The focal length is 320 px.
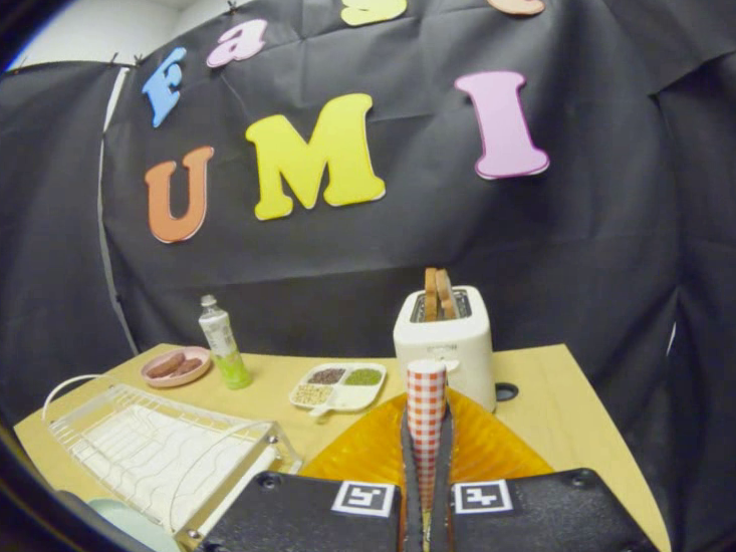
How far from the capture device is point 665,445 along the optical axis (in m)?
0.463

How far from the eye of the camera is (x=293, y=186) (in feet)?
2.492

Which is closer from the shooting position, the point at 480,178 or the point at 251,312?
the point at 480,178

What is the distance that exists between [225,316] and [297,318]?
0.809 feet

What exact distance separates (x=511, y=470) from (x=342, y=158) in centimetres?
75.6

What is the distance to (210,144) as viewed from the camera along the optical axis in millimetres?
807

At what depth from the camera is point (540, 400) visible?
392 millimetres

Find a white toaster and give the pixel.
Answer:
[444, 335]

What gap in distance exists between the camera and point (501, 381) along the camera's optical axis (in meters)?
0.477

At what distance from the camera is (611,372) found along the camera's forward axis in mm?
622

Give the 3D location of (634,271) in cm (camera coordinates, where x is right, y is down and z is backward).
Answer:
(60.8, -0.8, -56.2)

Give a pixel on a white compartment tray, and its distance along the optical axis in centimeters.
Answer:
(338, 387), 54.7 centimeters

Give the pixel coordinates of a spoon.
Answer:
(426,400)

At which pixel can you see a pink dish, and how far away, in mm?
[176,366], 697 mm

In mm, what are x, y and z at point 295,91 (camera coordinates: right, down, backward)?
(-220, -552, -713)

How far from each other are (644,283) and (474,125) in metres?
0.590

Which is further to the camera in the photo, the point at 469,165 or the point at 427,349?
the point at 469,165

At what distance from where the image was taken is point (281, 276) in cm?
80.9

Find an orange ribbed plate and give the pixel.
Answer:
(369, 451)

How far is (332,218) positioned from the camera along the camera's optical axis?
74.5 cm

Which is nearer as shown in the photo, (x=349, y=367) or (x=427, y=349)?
(x=427, y=349)

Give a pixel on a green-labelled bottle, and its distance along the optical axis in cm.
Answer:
[223,345], 58.7 cm

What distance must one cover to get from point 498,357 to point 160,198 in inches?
43.76
